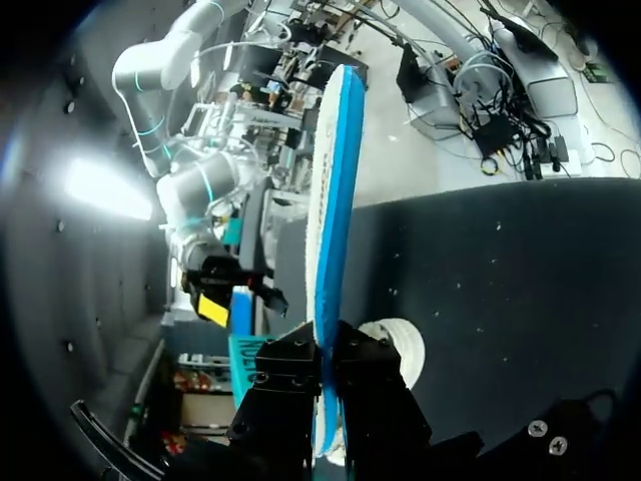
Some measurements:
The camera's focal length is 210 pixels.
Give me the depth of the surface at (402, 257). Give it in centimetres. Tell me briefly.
The range from the camera to the surface at (402, 257) is 23.7 cm.
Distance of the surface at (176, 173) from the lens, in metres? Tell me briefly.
The distance between the lens and the surface at (176, 173) is 0.306 m.
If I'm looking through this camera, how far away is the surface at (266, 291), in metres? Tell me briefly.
The surface at (266, 291) has a depth from the camera of 0.302 m.
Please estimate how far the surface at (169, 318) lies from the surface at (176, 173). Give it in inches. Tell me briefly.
Straight-line distance, the surface at (169, 318) to the surface at (176, 173): 68.1 in.
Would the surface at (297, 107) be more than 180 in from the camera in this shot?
no
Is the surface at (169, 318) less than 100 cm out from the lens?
no
